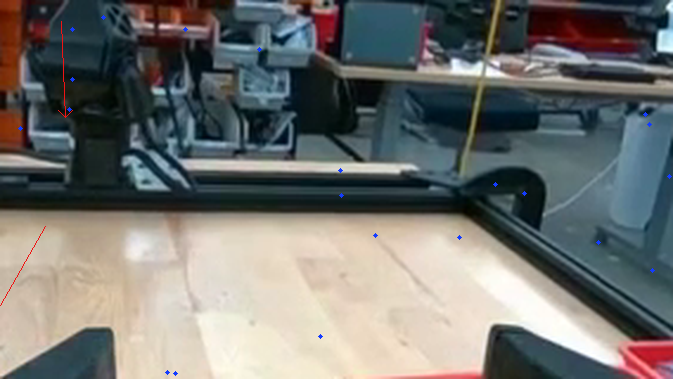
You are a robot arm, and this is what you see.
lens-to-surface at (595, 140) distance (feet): 16.1
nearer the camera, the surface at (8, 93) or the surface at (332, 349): surface at (332, 349)
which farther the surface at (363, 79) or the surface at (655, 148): surface at (655, 148)
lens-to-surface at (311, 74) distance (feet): 8.0
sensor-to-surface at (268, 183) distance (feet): 2.6
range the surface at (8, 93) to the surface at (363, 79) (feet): 3.9
